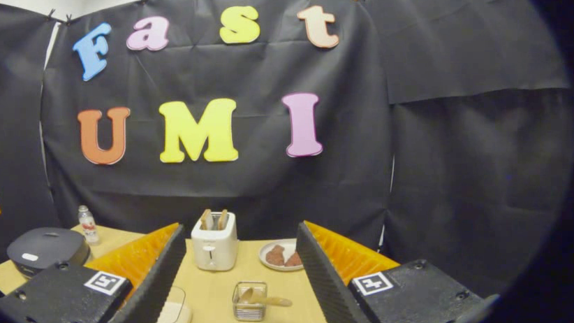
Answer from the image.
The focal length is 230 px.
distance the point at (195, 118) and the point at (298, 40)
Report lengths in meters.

0.685m

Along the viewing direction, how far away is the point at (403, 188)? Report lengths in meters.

0.997m

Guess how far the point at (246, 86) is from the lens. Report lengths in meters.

0.971m

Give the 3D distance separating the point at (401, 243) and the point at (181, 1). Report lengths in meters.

1.894m

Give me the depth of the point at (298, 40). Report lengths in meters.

0.991m

